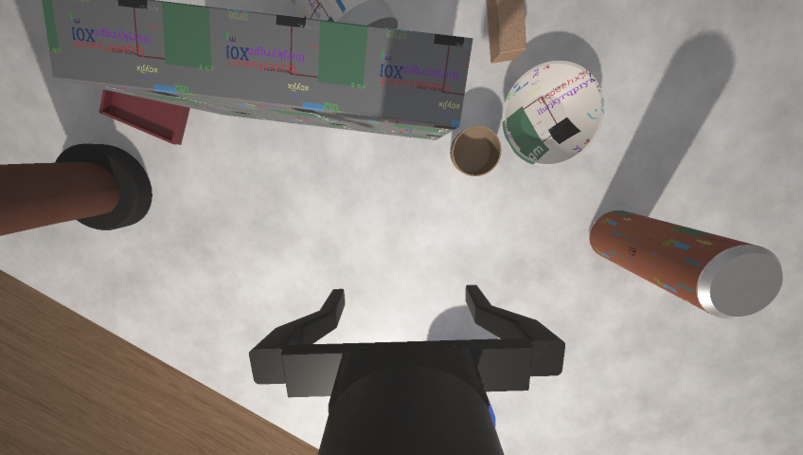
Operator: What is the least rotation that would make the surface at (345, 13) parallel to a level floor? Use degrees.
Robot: 3 degrees
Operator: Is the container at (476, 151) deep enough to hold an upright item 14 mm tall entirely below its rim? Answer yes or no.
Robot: yes
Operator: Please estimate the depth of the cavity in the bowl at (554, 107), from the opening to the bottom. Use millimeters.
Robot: 20 mm
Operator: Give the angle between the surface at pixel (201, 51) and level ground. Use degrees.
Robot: 0 degrees
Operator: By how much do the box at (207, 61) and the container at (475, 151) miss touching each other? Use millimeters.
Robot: 15 mm
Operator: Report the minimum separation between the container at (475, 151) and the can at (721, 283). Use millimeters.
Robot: 130 mm
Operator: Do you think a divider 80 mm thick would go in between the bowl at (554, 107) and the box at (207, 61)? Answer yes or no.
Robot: no
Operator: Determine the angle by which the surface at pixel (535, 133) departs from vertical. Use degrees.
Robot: 90 degrees
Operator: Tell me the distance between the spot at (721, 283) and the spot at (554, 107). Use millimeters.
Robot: 192 mm
